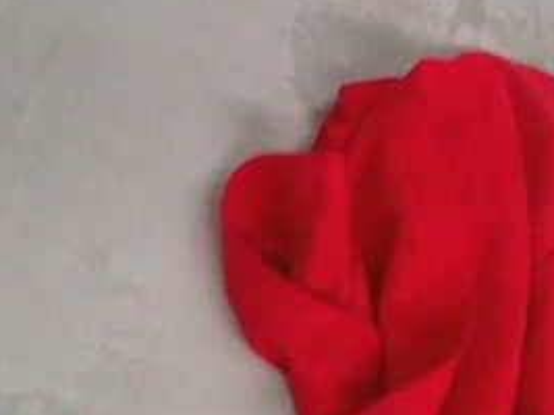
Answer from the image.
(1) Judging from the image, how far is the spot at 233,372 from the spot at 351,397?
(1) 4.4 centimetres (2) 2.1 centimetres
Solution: 1
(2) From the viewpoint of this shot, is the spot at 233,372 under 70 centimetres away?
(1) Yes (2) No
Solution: 1
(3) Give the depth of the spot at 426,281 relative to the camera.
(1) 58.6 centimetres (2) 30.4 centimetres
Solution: 2
